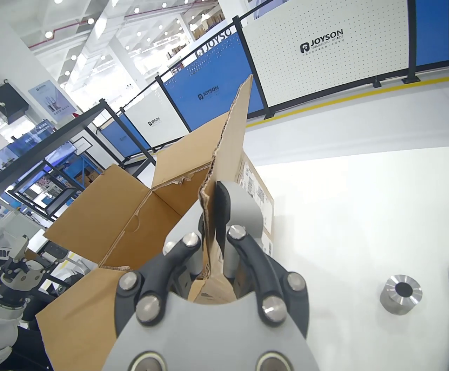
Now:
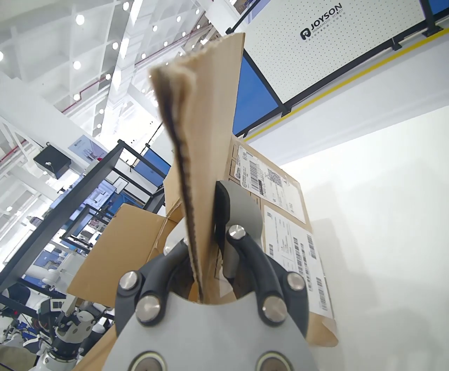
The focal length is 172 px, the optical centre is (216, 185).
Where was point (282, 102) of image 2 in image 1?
[268, 105]
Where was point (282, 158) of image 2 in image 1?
[256, 159]
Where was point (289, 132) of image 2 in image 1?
[267, 135]
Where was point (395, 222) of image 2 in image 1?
[332, 227]
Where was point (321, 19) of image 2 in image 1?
[322, 38]
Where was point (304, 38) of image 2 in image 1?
[303, 51]
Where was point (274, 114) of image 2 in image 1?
[258, 114]
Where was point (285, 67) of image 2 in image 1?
[278, 73]
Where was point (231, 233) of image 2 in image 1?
moved
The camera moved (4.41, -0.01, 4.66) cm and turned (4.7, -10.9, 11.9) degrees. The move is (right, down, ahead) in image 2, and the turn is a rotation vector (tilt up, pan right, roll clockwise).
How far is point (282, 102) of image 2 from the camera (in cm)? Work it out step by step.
Match in image 1: (268, 105)
Lens distortion: small
With the camera's turn undone = (268, 105) rotated by (-4.7, 10.9, -11.9) degrees = (286, 104)
Shift in x = 286 - 282 = 4 px, too small to triangulate
Depth by eye ≈ 214.3 cm
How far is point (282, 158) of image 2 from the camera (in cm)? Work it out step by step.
Match in image 1: (256, 159)
Lens distortion: small
With the camera's turn undone = (256, 159) rotated by (-4.7, 10.9, -11.9) degrees = (286, 161)
Shift in x = 286 - 282 = 4 px, too small to triangulate
Depth by eye ≈ 166.4 cm
